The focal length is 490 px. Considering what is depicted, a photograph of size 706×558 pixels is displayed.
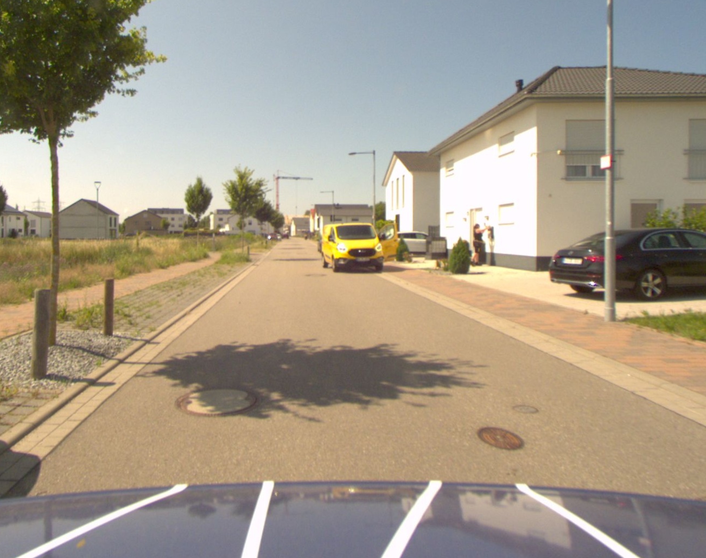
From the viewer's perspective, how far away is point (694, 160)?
1818 centimetres

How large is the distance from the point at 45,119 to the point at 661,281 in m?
11.2

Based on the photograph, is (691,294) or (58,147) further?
(691,294)

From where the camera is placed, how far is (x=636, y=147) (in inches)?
701

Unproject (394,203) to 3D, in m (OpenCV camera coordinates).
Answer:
(2.84, -6.08, 40.18)

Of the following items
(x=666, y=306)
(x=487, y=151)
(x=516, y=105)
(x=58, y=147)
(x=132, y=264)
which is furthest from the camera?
(x=487, y=151)

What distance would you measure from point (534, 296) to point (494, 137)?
10262mm

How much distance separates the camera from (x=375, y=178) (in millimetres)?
29890

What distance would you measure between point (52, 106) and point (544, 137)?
15.8 meters

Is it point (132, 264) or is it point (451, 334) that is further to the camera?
point (132, 264)

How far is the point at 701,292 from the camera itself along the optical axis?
1137cm

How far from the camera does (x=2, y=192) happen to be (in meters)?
31.7

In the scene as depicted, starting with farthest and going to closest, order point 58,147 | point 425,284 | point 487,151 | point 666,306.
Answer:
point 487,151 → point 425,284 → point 666,306 → point 58,147

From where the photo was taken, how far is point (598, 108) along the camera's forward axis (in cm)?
1758

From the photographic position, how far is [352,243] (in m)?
19.4

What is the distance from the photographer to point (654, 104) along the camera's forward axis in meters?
17.7

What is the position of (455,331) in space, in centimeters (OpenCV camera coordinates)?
(157, 83, 867)

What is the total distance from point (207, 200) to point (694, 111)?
2980 centimetres

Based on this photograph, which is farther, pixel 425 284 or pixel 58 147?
pixel 425 284

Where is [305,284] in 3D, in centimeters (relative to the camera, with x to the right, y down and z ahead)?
(-171, 15, 1618)

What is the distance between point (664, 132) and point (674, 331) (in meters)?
12.3

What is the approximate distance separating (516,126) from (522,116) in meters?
0.61

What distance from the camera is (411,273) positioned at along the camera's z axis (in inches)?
793
